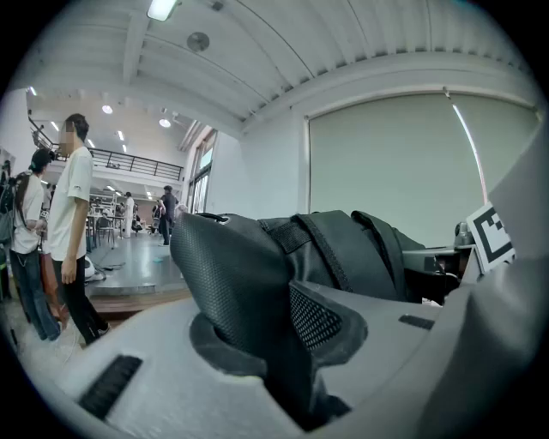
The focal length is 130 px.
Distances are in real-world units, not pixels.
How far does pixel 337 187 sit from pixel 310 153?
509mm

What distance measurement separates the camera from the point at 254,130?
1.662 meters

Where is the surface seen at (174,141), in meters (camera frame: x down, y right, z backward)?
(-2.549, -3.245, -3.257)

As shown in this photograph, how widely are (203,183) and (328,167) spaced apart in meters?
3.212

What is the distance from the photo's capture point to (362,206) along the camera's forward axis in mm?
966

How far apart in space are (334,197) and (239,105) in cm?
173.0

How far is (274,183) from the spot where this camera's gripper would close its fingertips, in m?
1.343

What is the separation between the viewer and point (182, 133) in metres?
3.372

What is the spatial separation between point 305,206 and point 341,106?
120.7 centimetres

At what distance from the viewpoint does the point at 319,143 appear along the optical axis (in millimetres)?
1241

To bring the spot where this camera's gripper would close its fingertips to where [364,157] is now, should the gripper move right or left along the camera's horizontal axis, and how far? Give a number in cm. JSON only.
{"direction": "right", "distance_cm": 81.0}

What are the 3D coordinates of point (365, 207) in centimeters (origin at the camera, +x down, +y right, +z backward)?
(-8.7, 77.0, -94.3)

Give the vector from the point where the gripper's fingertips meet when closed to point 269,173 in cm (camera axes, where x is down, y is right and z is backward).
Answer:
(-56.6, -4.9, -132.0)

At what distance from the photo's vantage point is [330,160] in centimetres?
116.9

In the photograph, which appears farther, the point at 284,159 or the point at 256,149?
the point at 256,149

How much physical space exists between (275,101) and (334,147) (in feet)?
3.230

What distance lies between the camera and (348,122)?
1.032m

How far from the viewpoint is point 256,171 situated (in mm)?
1575

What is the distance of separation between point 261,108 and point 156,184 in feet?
12.802

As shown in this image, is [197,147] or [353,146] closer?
[353,146]

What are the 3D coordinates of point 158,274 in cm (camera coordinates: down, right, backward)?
(91.8, -186.5, -158.5)

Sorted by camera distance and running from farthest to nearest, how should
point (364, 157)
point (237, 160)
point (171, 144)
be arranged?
point (171, 144), point (237, 160), point (364, 157)

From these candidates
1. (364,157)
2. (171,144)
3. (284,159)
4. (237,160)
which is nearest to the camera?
(364,157)

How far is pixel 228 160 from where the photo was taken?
2.026 meters

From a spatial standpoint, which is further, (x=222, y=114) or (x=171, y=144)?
(x=171, y=144)

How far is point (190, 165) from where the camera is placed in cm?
373.5
